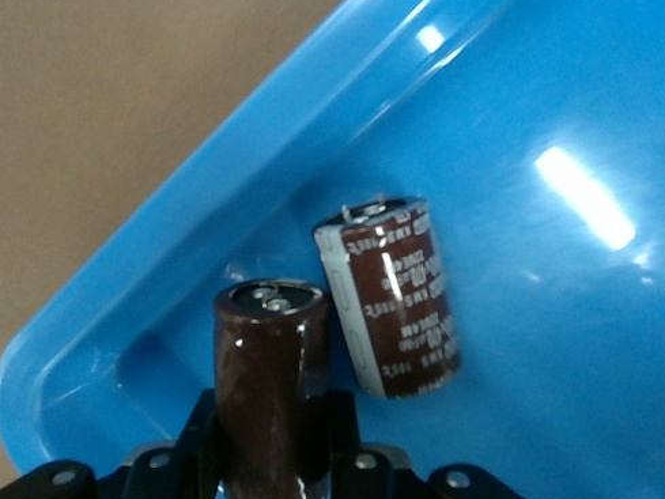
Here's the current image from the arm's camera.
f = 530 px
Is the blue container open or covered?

It is open, with no lid over it.

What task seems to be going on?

Picking capacitors from a bin

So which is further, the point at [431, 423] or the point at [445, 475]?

the point at [431, 423]

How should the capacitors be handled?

Grip them gently around the cylindrical body and avoid bending the metal terminals.

